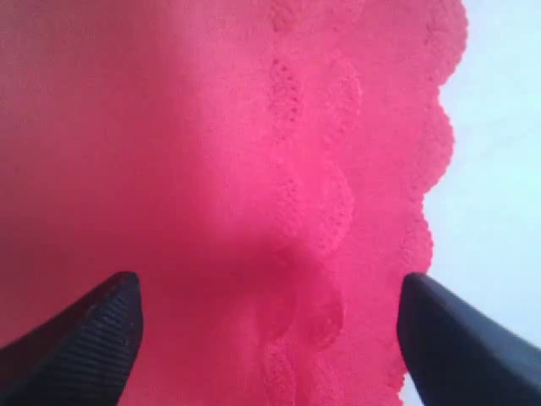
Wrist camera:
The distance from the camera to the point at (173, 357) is 177 millimeters.
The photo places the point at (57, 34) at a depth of 149 millimeters.
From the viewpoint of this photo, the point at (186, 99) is 146 millimeters away.
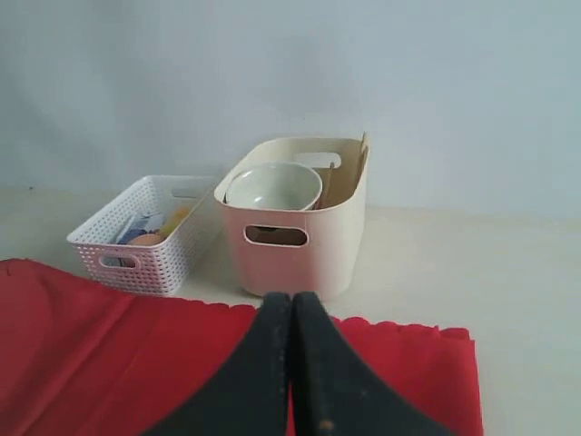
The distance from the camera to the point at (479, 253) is 638 millimeters.
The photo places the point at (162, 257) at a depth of 584 millimeters.
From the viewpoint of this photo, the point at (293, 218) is 503 millimeters away.
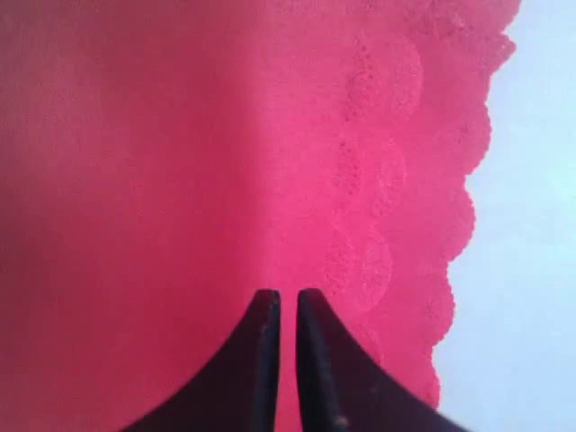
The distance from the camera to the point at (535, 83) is 181 millimeters.
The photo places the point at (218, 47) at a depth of 175 millimeters.
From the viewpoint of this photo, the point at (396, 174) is 184 millimeters away.
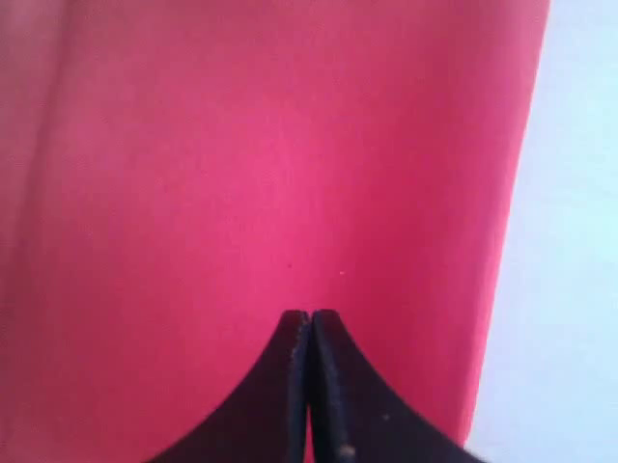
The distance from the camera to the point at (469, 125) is 187 millimeters.
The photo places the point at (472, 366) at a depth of 185 millimeters.
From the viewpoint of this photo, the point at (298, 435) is 68 millimeters away.
